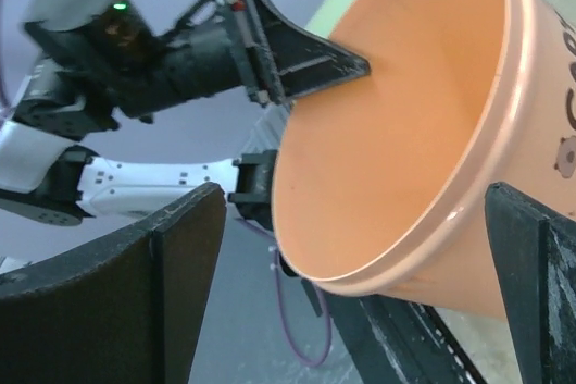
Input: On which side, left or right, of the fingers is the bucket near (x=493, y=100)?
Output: right
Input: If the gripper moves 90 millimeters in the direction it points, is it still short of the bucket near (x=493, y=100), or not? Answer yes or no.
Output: no
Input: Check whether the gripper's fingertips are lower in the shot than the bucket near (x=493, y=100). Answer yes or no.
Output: yes
